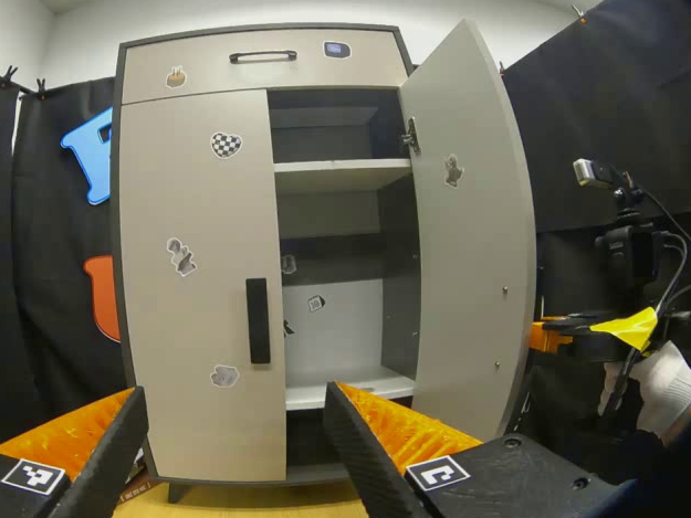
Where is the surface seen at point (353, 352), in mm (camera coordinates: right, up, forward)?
(29, -263, 859)

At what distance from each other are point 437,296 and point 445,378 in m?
0.15

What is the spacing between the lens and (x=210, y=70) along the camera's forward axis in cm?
48.9

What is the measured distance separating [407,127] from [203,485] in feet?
2.73

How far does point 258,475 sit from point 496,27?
2.29 meters

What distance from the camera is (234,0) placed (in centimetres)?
116.5

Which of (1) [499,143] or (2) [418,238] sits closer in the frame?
(1) [499,143]

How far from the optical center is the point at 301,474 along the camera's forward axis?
1.856ft

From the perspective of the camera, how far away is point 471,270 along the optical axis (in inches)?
17.91

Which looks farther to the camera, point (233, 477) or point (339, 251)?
point (339, 251)

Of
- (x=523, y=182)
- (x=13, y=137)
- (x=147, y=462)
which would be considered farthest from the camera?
(x=13, y=137)

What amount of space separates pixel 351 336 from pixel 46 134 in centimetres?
116.8

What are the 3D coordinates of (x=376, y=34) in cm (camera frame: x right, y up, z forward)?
(9.8, 48.6, 56.7)

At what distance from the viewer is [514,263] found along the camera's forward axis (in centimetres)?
36.4

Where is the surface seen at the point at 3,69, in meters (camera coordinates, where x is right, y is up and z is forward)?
(-1.244, 0.861, 0.678)

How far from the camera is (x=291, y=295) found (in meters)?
0.82

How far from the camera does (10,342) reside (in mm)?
641

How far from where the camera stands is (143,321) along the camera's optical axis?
47.0 centimetres

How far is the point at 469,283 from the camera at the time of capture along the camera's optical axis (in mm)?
464

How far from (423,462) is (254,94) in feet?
1.90

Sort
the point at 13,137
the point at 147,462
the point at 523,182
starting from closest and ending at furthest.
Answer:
the point at 523,182 < the point at 147,462 < the point at 13,137

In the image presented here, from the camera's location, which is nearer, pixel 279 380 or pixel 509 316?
pixel 509 316

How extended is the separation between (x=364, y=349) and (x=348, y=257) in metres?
0.26
